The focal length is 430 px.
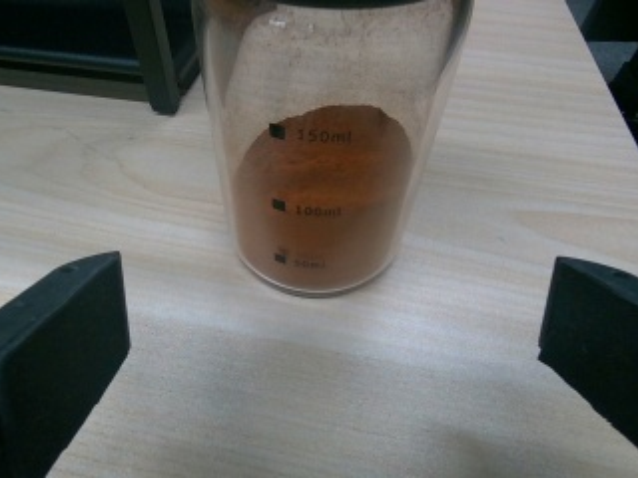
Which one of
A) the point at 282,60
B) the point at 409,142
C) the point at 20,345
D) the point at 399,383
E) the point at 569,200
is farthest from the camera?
the point at 569,200

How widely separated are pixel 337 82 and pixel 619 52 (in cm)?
210.6

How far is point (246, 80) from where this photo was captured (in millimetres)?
104

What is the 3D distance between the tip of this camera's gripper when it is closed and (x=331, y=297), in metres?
0.055

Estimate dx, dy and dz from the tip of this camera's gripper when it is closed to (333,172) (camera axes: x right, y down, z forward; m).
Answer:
(0.002, -0.025, 0.006)

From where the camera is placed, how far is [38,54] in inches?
8.98

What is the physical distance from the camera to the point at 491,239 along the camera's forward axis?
189 millimetres

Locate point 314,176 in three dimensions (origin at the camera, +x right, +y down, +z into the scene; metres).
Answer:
(-0.002, -0.017, 0.119)

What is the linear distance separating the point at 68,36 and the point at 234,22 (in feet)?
0.658

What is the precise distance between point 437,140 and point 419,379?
0.134 m

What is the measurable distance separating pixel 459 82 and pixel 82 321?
0.857ft

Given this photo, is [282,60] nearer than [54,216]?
Yes

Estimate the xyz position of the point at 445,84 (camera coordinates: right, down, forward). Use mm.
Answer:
(34, -42, 118)

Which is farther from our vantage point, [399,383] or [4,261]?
[4,261]

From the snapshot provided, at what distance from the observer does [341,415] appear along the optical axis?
0.450 ft

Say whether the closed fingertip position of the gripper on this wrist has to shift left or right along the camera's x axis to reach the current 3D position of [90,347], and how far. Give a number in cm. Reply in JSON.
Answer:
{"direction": "left", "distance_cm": 4.2}

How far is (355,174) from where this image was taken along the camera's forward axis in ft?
0.396

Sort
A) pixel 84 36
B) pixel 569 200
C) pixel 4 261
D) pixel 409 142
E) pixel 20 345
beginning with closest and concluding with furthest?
pixel 20 345 → pixel 409 142 → pixel 4 261 → pixel 569 200 → pixel 84 36

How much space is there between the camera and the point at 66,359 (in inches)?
2.62

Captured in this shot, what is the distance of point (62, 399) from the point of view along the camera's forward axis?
0.066 m

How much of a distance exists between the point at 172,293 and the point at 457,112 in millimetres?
185

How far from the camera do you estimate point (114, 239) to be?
17.7 cm

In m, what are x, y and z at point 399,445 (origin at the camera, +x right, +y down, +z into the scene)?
(0.024, 0.063, 0.133)

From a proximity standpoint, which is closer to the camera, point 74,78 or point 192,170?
point 192,170

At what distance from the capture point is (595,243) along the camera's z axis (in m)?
0.190

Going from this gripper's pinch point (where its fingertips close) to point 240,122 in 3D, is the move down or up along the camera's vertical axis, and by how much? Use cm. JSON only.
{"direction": "up", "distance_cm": 3.7}

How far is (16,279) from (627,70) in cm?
178.7
